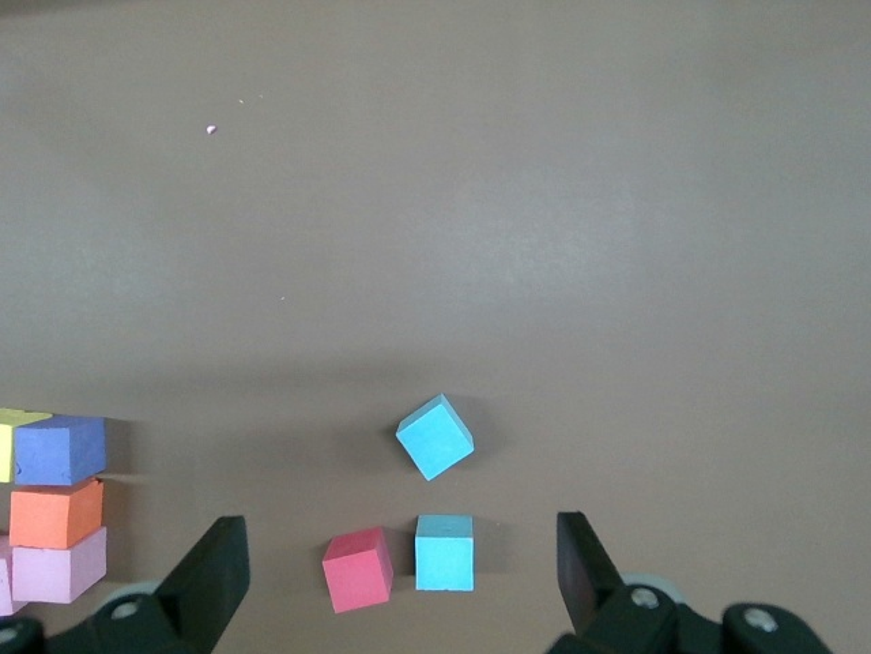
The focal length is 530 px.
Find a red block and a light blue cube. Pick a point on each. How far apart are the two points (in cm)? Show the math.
Red block: at (358, 568), depth ≈ 55.6 cm
Light blue cube: at (433, 435), depth ≈ 54.6 cm
Offset in the image plane ≈ 16.5 cm
Depth offset = 55.6 - 54.6 = 1.0 cm
Straight-line distance = √(offset in the image plane² + depth offset²) = √(16.5² + 1.0²) = 16.5 cm
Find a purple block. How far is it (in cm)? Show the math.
Pixel: (61, 448)
Opposite edges: (59, 416), (59, 484)
Size in pixels = 484 - 416 = 68 px
Real size ≈ 7.5 cm
Distance from the camera = focal length · real size / size in pixels = 530 · 7.5 / 68 = 58.5 cm
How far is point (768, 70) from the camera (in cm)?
57.1
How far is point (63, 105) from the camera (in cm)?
58.8
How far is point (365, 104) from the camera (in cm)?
58.2
